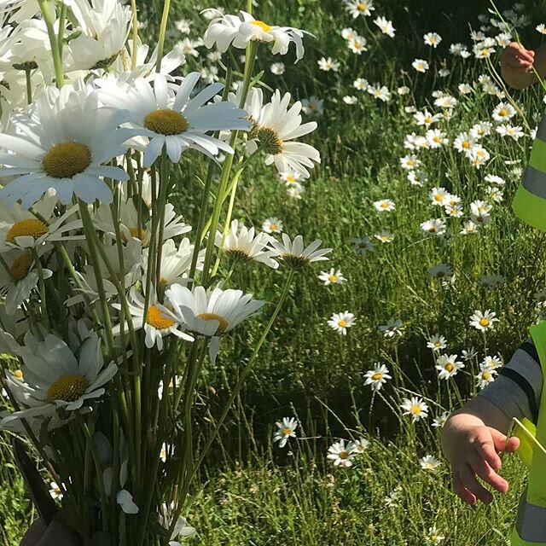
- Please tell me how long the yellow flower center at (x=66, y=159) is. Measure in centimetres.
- Approximately 2.1 cm.
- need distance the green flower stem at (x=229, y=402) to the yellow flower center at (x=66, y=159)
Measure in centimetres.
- I'd say 16.4 cm.
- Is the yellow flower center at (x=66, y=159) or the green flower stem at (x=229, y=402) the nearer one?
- The yellow flower center is closer to the camera.
